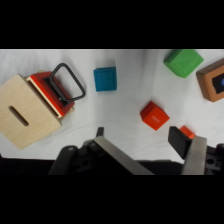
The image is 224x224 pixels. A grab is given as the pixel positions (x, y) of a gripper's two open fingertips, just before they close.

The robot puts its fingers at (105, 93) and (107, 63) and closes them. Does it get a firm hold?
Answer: Yes

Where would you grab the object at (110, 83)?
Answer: [[92, 80], [120, 78]]

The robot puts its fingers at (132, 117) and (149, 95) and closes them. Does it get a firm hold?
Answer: No

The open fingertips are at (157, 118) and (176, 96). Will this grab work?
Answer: No

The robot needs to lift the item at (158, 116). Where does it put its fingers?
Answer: [[138, 118], [168, 112]]

